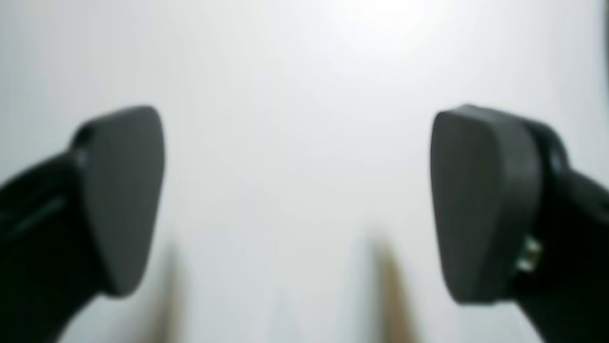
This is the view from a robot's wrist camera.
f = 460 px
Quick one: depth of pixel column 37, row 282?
roughly 6.9 centimeters
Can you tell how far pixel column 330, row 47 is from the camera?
roughly 18.3 centimeters
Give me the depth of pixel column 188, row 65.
roughly 19.1 centimeters
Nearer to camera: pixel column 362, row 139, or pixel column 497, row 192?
pixel column 497, row 192
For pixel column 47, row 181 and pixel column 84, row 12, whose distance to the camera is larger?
pixel column 84, row 12
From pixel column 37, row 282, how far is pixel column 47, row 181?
roughly 1.6 centimeters
